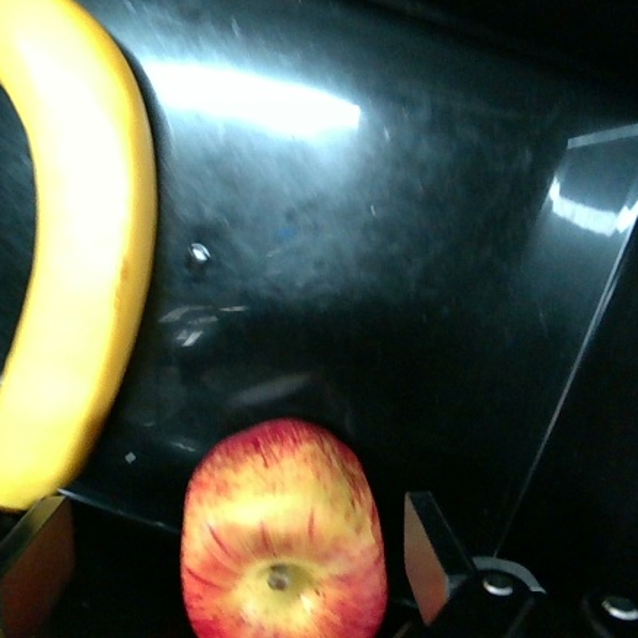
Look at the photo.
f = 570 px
Measuring the gap starting at the gripper and ending at the banana, which direction would the ruler point, from the camera's view, left or right?
A. left
B. right

A

To find the banana in the image after spotting the apple, should I look left or right?
A. left
B. right

A

